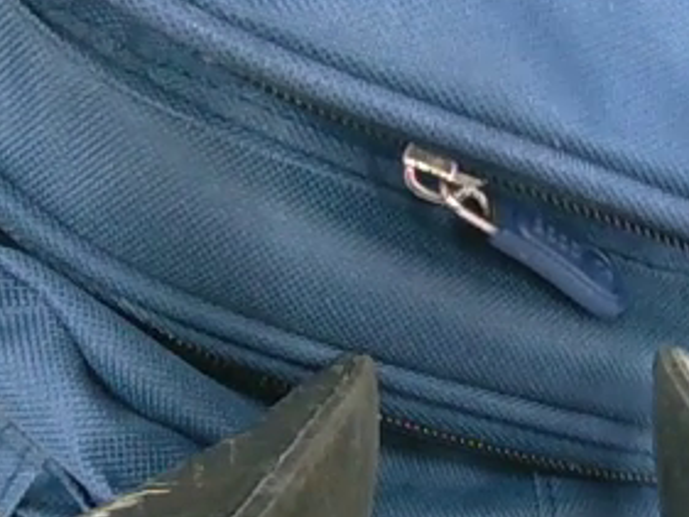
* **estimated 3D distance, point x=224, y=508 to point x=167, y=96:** 71 mm
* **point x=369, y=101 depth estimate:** 125 mm
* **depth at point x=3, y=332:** 145 mm
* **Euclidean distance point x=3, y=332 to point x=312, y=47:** 60 mm
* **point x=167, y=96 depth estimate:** 141 mm
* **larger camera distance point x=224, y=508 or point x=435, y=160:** Point x=435, y=160
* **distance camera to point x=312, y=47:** 123 mm
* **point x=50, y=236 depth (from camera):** 145 mm
